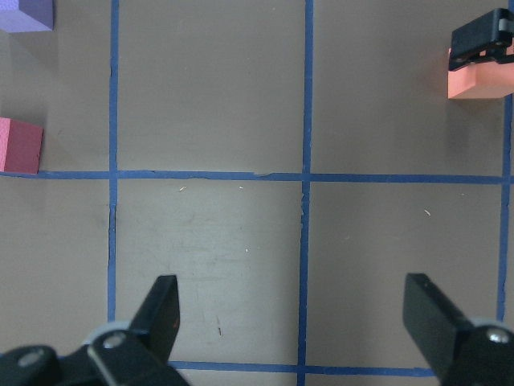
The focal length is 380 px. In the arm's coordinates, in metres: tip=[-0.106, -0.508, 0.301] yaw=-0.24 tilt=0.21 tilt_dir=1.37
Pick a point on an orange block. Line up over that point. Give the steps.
Orange block: at (483, 80)
Going straight down, the gripper lands at: (281, 223)
Offset right in the picture: about 0.210 m
Offset up in the picture: about 0.151 m
Picture right, in the arm's axes = (cos(yaw), sin(yaw)) = (cos(-0.24), sin(-0.24)) = (0.971, -0.238)
Picture up, in the arm's axes = (-sin(yaw), cos(yaw)) = (0.238, 0.971)
Move = offset right * picture right + offset up * picture up = 0.210 * (0.971, -0.238) + 0.151 * (0.238, 0.971) = (0.240, 0.097) m
New position = tip + move = (-0.106, -0.508) + (0.240, 0.097) = (0.134, -0.411) m
Distance to move = sqrt(0.240^2 + 0.097^2) = 0.259 m
Lined up to begin with (within 0.02 m)? 0.259 >= 0.02, so no
